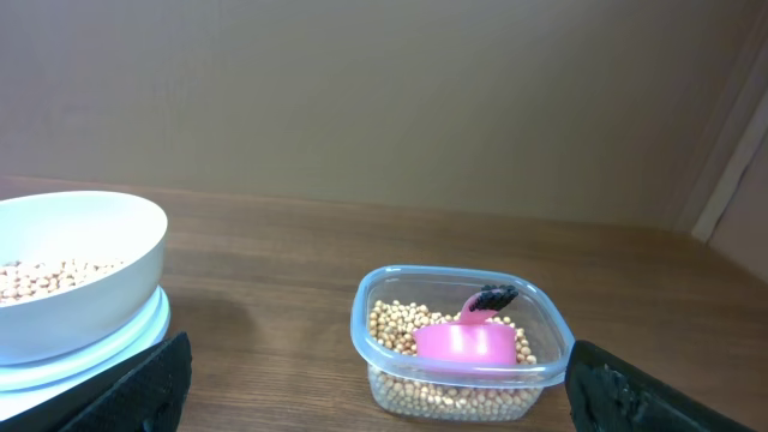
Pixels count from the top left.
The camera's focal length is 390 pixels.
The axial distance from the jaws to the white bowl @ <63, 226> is 9 in.
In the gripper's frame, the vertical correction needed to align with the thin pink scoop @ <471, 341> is 4 in down.
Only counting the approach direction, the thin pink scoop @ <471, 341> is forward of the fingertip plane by 5 in.
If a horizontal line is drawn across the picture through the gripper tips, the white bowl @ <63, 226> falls above it.
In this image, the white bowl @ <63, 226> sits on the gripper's left.
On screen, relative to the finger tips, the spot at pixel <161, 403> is lower.
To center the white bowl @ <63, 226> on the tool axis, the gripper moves 11 in left and 3 in down.
